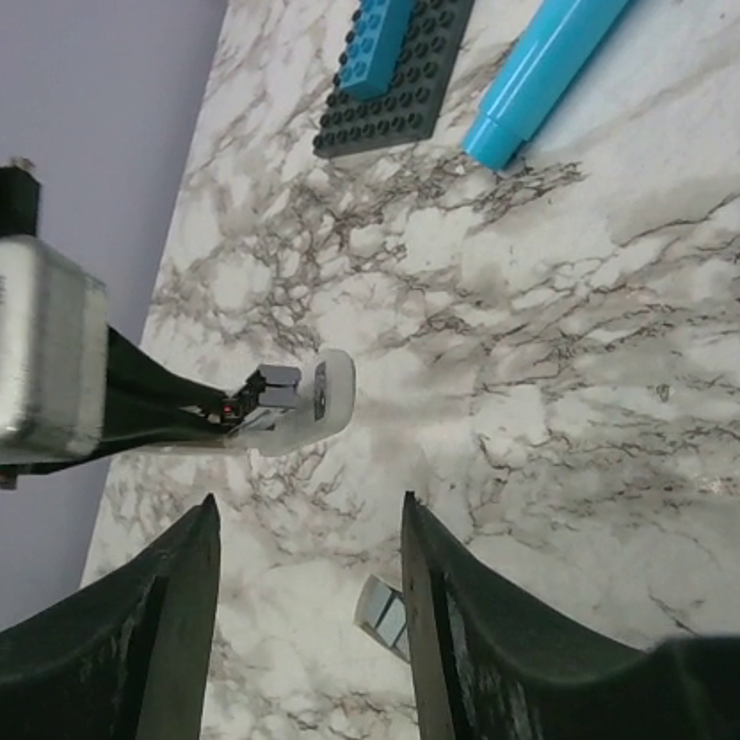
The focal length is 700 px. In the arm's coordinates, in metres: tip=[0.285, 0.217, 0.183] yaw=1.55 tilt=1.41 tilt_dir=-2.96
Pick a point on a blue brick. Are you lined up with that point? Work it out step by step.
Blue brick: pixel (379, 45)
Where the gripper would land if lowered straight down: (698, 610)
Offset right in the picture ≈ -0.100 m
Offset up in the picture ≈ 0.370 m
Picture right, in the arm's axes = (cos(yaw), sin(yaw)) = (cos(1.55), sin(1.55)) = (0.021, 1.000)
Picture up, in the arm's axes = (-sin(yaw), cos(yaw)) = (-1.000, 0.021)
Move = offset right × picture right + offset up × picture up = -0.100 × (0.021, 1.000) + 0.370 × (-1.000, 0.021) = (-0.372, -0.092) m
New position = tip + move = (0.285, 0.217) + (-0.372, -0.092) = (-0.087, 0.125) m
Length of the move = √((-0.372)² + (-0.092)²) = 0.383 m
Lined up (within 0.02 m)? 0.383 ≥ 0.02, so no
